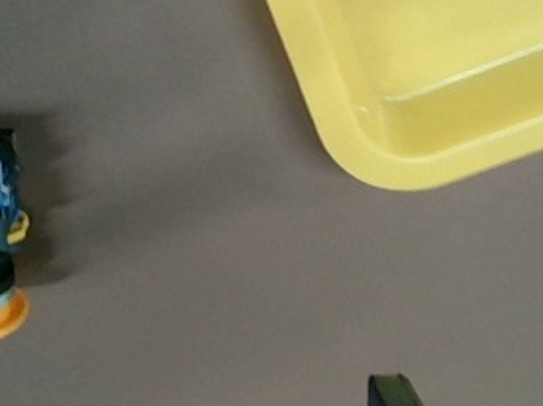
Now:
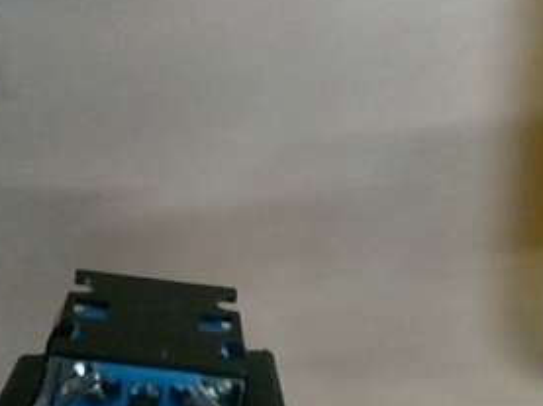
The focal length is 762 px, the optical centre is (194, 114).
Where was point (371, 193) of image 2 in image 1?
[156, 74]
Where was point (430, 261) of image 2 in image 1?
[221, 110]
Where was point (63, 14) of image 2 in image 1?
out of view
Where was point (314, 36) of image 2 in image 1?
out of view
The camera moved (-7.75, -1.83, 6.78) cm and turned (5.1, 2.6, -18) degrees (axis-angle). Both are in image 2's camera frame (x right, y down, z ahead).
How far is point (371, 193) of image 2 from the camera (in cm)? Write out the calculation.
Match in image 1: (156, 74)
Lens distortion: small
With the camera's turn undone = (156, 74) rotated by (-5.1, -2.6, 18) degrees = (126, 126)
Disparity in x = 126 − 371 = -245 px
Pixels from centre = 126 − 194 = -68 px
Depth = (focal length × move right − pixels from centre × move ahead) ÷ disparity = (762 × (-7.75) − (-68) × 6.78) ÷ (-245) = (-5905.5 − (-461.04)) ÷ (-245) = -5444.46 ÷ (-245) = 22.2 cm
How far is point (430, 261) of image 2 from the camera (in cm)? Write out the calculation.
Match in image 1: (221, 110)
Lens distortion: small
With the camera's turn undone = (221, 110) rotated by (-5.1, -2.6, 18) degrees = (176, 180)
Disparity in x = 176 − 430 = -254 px
Pixels from centre = 176 − 194 = -18 px
Depth = (focal length × move right − pixels from centre × move ahead) ÷ disparity = (762 × (-7.75) − (-18) × 6.78) ÷ (-254) = (-5905.5 − (-122.04)) ÷ (-254) = -5783.46 ÷ (-254) = 22.8 cm
